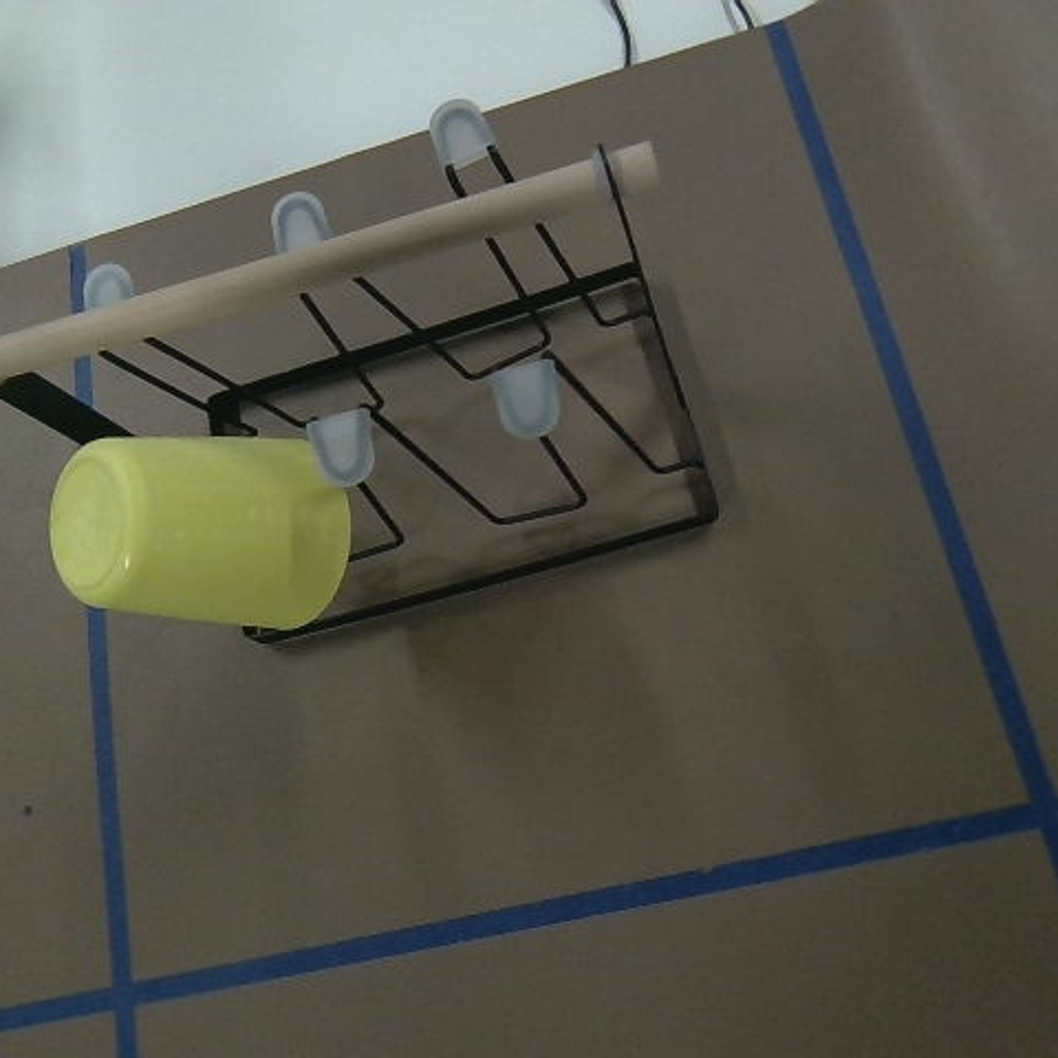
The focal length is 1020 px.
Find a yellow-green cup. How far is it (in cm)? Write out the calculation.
Location: (208, 530)
Edges: (54, 533), (349, 533)
Size in the image = 349 - 54 = 295 px
True size ≈ 10.1 cm
Depth = focal length × true size / size in the image = 1020 × 10.1 / 295 = 34.9 cm
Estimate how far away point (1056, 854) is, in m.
0.39
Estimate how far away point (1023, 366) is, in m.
0.44
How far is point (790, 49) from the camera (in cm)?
51.3
